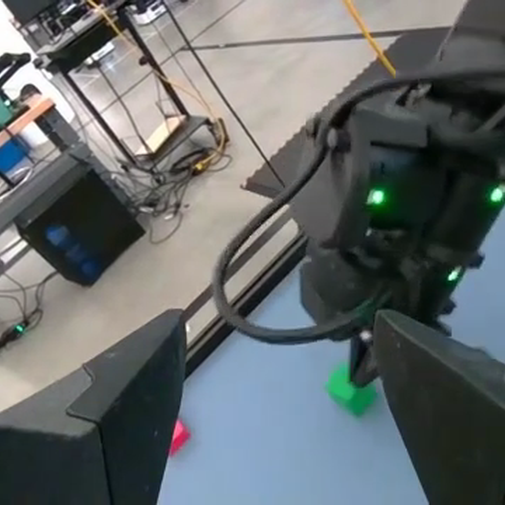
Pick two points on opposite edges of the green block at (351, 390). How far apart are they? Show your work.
Physical size ≈ 4.3 cm
Endpoints: (331, 374), (370, 406)
Size in pixels = √((370 - 331)² + (406 - 374)²) = 50 px
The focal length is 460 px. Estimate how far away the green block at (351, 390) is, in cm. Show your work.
Depth = focal length × physical size / size in pixels = 460 × 4.3 / 50 = 39.6 cm
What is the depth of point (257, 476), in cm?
39.7
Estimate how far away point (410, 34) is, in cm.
281.4
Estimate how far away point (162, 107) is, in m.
3.279
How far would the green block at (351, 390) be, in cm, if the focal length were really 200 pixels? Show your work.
Depth = focal length × physical size / size in pixels = 200 × 4.3 / 50 = 17.2 cm
